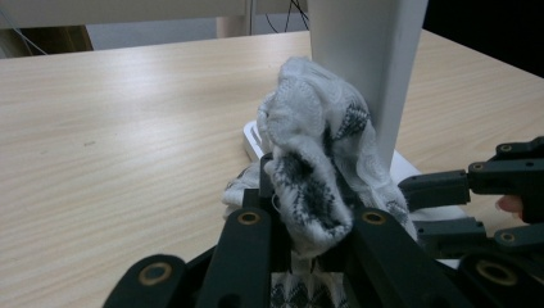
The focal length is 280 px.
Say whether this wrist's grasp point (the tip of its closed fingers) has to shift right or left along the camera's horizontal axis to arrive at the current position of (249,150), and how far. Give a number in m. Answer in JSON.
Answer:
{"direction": "left", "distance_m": 0.028}

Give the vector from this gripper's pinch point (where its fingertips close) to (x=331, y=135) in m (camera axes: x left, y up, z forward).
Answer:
(-0.009, 0.013, -0.026)

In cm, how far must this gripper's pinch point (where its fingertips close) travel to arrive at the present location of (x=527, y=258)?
11.2

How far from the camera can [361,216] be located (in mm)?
72

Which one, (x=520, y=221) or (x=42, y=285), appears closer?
(x=42, y=285)

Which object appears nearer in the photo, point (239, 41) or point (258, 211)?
point (258, 211)

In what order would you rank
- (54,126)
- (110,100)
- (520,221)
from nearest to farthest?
1. (520,221)
2. (54,126)
3. (110,100)

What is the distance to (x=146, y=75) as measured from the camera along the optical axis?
334mm

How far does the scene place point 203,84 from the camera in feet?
1.084

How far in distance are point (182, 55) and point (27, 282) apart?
310 mm

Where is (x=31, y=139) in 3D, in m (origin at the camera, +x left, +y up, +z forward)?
(0.205, 0.013, 0.236)

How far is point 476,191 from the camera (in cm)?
17.0

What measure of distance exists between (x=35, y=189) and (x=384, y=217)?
236 millimetres

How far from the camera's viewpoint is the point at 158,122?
267 mm

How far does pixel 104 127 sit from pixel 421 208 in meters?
0.271

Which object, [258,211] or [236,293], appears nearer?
[236,293]

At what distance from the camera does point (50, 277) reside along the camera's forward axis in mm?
155

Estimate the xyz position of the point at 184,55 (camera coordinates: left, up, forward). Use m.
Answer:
(0.121, 0.136, 0.384)

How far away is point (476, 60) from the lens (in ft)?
1.534

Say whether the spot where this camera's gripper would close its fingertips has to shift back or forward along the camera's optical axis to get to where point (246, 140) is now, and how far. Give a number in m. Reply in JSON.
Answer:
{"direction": "forward", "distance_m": 0.117}

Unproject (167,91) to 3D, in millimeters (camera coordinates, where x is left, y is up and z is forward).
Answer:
(117, 70, 310)

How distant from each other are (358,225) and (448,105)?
0.349 meters

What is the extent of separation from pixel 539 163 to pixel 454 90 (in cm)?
26.5

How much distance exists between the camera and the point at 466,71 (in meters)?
0.433

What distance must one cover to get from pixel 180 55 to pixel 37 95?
0.169m

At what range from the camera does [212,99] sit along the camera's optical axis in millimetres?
307

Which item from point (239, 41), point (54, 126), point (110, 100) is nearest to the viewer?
point (54, 126)
